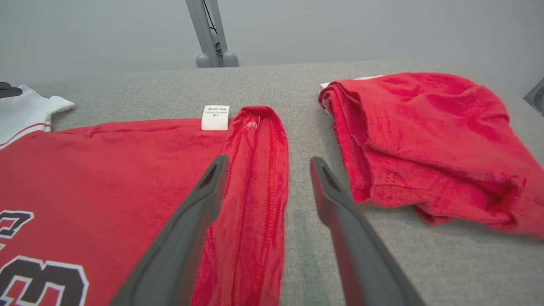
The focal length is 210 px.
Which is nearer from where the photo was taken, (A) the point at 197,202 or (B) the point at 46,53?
(A) the point at 197,202

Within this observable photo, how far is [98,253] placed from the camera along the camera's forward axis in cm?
13.7

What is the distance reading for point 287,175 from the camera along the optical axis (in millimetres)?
168

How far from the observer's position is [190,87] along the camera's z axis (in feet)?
0.898

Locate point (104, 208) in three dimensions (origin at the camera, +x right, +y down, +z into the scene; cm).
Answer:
(-12.9, 4.5, 15.7)

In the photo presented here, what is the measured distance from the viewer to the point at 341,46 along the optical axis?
55.0cm

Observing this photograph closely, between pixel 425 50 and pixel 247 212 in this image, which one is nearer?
pixel 247 212

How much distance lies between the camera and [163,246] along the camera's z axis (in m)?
0.062

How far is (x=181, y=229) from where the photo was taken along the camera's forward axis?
0.067 meters

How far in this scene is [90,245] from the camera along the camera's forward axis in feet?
0.461

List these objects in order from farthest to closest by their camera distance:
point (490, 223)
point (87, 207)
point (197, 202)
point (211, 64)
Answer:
1. point (211, 64)
2. point (87, 207)
3. point (490, 223)
4. point (197, 202)

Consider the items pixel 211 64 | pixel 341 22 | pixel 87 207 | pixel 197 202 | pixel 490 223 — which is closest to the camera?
pixel 197 202

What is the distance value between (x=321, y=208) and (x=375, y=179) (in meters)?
0.056

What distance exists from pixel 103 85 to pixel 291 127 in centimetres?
29.8

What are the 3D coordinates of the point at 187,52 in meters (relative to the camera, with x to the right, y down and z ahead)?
(-0.227, -0.261, 0.561)

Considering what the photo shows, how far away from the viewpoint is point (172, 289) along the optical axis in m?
0.054

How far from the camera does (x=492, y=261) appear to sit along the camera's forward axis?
0.415ft

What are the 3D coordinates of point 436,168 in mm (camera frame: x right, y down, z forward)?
(102, 12, 126)

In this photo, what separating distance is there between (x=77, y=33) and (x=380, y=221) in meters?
0.769

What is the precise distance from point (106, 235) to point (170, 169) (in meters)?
0.064

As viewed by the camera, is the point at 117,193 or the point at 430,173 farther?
the point at 117,193

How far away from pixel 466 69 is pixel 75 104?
1.753 feet

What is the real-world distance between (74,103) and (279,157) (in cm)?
29.0
